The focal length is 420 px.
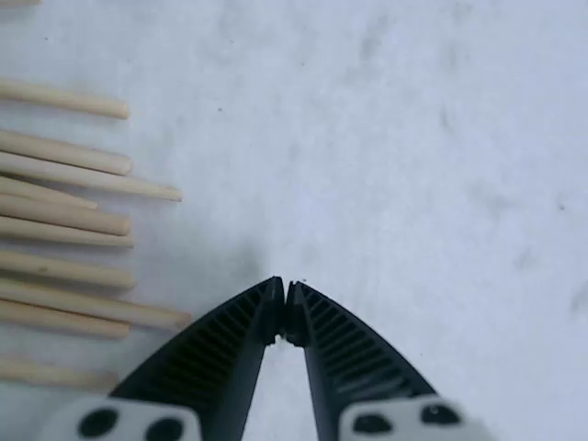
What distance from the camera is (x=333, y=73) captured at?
0.157 metres

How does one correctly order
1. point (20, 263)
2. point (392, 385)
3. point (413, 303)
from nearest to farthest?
point (392, 385) → point (20, 263) → point (413, 303)

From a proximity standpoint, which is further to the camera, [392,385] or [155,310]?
[155,310]

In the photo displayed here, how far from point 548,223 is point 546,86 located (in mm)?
61

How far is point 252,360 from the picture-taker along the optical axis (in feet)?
0.347

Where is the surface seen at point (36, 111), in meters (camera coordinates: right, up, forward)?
(-0.076, 0.031, 0.127)

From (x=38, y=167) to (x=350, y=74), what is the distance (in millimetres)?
111

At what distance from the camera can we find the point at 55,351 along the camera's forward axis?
125mm

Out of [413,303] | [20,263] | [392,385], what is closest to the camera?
[392,385]

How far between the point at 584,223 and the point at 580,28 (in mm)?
92

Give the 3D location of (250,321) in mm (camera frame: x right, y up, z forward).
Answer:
(-10, -28, 109)

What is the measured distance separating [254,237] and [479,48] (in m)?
0.125

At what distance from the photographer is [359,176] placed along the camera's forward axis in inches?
6.27

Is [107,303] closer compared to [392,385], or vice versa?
[392,385]

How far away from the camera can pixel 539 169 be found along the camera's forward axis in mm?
182

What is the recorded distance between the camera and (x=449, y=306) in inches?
6.52

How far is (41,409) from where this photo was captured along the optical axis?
12.3cm

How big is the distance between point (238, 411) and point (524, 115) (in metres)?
0.166

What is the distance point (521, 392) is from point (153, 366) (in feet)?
0.516

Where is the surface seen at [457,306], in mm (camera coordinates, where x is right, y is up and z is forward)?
(67, -37, 167)

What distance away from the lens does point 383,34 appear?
16.4 centimetres

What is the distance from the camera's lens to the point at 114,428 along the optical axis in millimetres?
71
